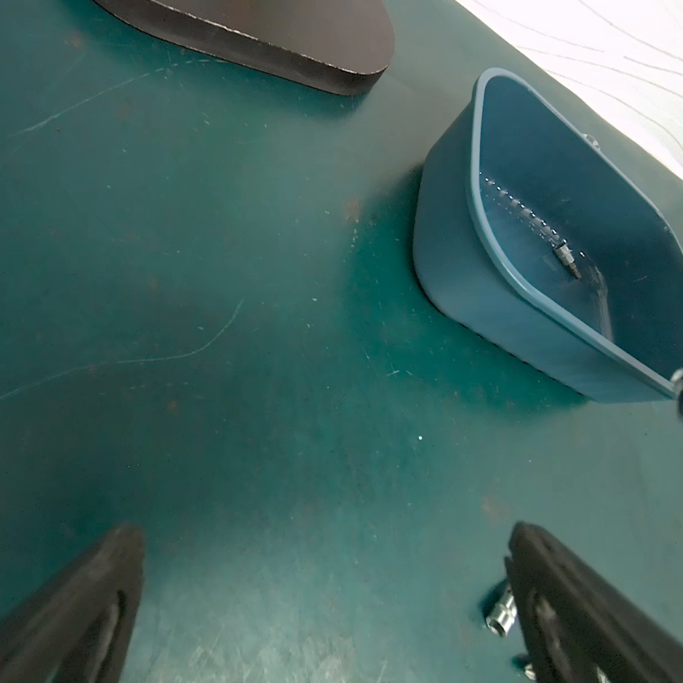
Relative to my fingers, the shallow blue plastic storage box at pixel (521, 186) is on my right.
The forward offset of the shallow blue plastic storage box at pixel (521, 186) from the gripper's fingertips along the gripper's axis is 10.3 in.
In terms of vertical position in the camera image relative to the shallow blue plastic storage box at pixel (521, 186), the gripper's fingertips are further down.
